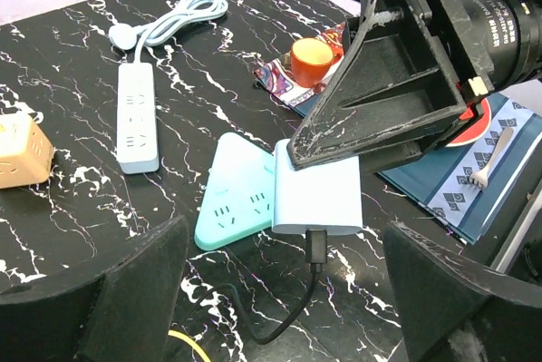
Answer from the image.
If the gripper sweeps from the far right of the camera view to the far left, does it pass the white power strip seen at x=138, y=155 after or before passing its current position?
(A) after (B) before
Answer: (A)
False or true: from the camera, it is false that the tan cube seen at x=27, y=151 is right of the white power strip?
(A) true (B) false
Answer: (A)
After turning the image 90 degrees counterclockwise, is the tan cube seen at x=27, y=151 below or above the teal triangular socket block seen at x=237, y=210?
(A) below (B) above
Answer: (A)
